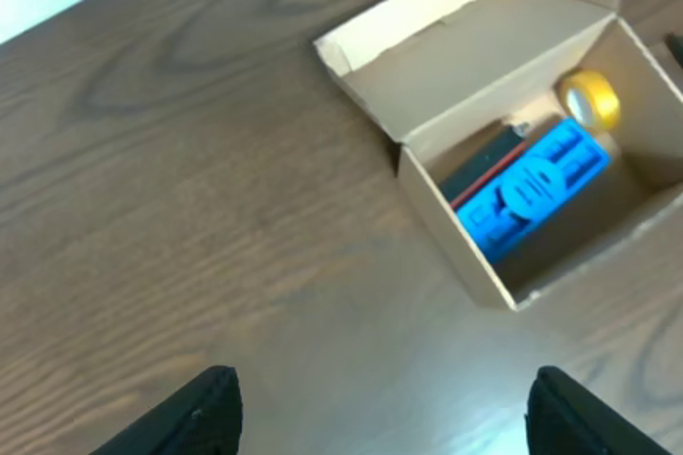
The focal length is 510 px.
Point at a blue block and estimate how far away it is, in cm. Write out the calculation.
Position in the image: (526, 192)
Opposite edges: (511, 165), (552, 212)
Size in the image = sqrt((552 - 511)^2 + (212 - 165)^2) = 62 px
Actual size ≈ 5.2 cm
Distance = focal length * actual size / size in the image = 510 * 5.2 / 62 = 42.8 cm
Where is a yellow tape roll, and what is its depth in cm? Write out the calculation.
Position in the image: (589, 101)
Opposite edges: (568, 77), (615, 123)
Size in the image = sqrt((615 - 568)^2 + (123 - 77)^2) = 66 px
Actual size ≈ 5.5 cm
Distance = focal length * actual size / size in the image = 510 * 5.5 / 66 = 42.5 cm
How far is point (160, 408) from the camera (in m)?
0.07
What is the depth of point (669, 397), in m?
0.42
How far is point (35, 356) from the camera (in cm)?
42.6
